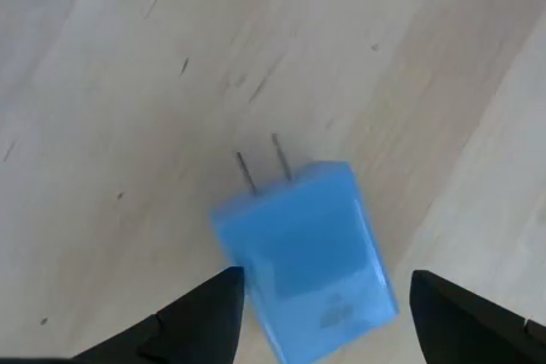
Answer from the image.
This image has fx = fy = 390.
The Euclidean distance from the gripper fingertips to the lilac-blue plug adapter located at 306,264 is 1.0 centimetres.
